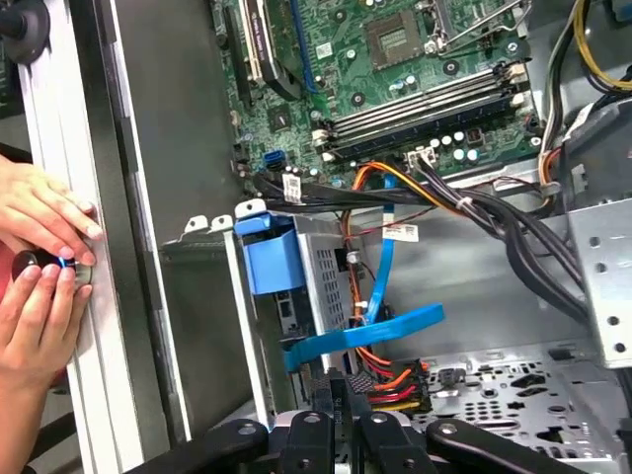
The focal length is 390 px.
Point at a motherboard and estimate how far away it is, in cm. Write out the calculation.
Pixel: (339, 84)
Opposite edges: (228, 94), (529, 88)
Apparent size = sqrt((529 - 228)^2 + (94 - 88)^2) = 301 px
Physical size: about 25.5 cm
Depth = focal length * physical size / apparent size = 390 * 25.5 / 301 = 33.0 cm
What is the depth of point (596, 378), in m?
0.233
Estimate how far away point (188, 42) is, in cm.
32.1
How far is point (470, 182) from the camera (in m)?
0.303
